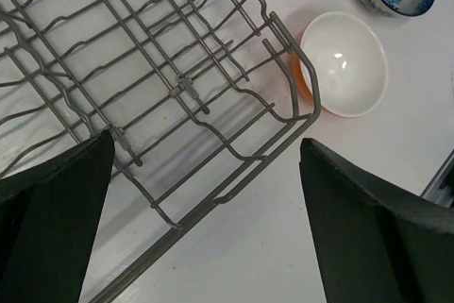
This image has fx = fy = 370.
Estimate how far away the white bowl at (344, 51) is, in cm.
40.5
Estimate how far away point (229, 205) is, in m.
0.379
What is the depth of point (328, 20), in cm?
41.0
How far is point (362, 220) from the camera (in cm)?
8.4
